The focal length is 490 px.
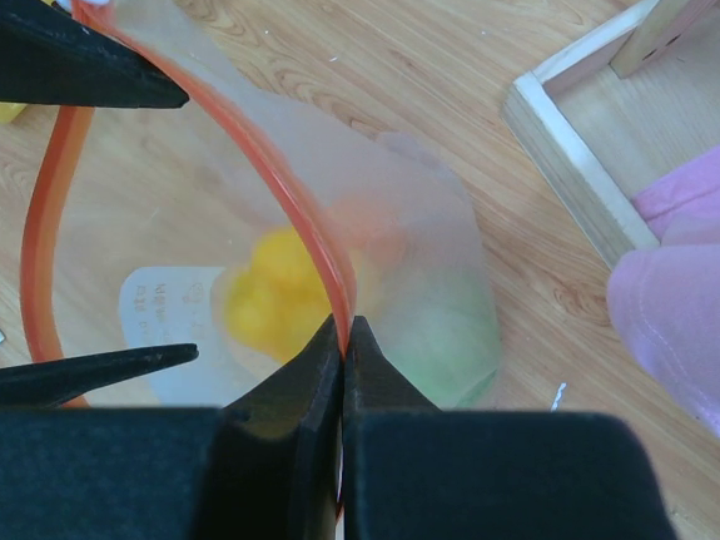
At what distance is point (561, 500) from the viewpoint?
30 mm

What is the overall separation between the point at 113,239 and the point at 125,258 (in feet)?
0.064

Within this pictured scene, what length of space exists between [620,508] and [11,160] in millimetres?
506

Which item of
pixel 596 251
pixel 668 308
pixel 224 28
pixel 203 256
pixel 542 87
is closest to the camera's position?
pixel 668 308

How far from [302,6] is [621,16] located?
9.86 inches

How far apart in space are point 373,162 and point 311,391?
0.308 metres

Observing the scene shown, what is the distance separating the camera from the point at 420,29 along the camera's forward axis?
0.400 metres

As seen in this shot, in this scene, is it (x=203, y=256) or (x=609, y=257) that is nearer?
(x=609, y=257)

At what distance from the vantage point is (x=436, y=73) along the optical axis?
1.291 ft

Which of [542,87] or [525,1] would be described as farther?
[525,1]

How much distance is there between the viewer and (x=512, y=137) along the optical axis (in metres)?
0.381

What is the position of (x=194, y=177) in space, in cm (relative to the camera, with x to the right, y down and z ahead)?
(-13.5, -7.6, 39.8)

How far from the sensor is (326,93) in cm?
39.9

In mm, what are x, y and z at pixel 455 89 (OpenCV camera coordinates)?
(77, -146, 390)

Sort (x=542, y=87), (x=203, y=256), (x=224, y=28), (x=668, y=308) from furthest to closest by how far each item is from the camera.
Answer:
(x=224, y=28)
(x=203, y=256)
(x=542, y=87)
(x=668, y=308)

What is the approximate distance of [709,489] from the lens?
1.100 ft

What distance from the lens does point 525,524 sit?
0.029 m

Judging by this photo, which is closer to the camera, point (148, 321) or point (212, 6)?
point (148, 321)

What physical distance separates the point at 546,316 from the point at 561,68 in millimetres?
177

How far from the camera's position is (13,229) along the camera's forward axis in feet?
1.325

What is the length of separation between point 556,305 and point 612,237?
0.209ft

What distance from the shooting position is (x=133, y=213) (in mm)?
398

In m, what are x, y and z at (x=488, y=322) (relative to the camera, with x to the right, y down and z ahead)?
(0.096, 0.039, 0.359)
